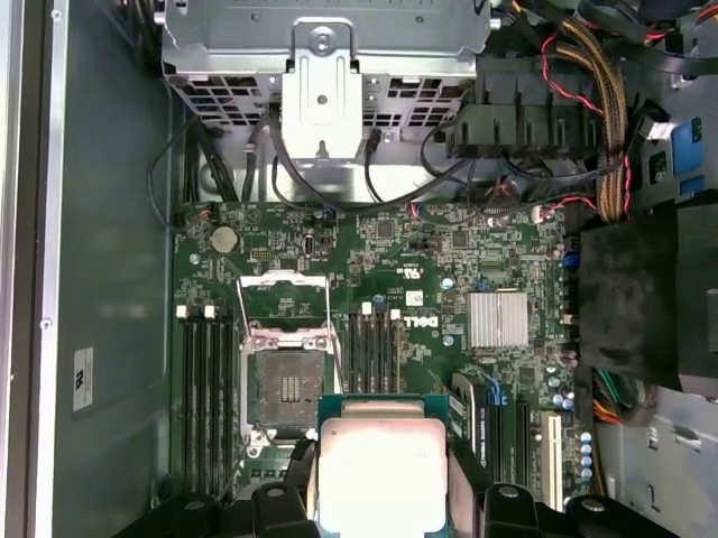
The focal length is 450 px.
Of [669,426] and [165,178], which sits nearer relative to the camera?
[669,426]

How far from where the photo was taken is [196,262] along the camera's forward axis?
1.119 feet

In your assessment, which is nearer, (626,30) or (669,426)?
(626,30)

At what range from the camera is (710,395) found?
0.22 m

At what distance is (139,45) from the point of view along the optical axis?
0.27 metres

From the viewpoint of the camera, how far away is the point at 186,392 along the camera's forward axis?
333 mm

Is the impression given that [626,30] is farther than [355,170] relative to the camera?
No

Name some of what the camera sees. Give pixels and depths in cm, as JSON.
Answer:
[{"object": "drive cage", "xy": [327, 67], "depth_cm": 26.8}, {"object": "open socket", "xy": [286, 387], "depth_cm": 33.7}, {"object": "cpu", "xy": [381, 464], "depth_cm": 14.8}, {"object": "black shroud", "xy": [634, 304], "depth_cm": 26.3}]

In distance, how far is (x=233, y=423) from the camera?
33.6cm

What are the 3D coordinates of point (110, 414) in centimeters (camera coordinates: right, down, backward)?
(-14.3, 8.0, -25.4)

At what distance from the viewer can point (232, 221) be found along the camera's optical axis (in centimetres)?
34.4

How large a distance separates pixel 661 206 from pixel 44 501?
360 mm

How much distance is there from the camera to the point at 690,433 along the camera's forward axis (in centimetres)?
25.5

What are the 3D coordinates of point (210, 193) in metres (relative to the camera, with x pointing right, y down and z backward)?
(-0.120, -0.067, -0.361)

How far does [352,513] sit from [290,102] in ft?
0.73

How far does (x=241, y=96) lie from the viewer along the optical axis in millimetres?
304

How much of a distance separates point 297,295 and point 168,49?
0.603 feet

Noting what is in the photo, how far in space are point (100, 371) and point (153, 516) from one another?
0.568 feet
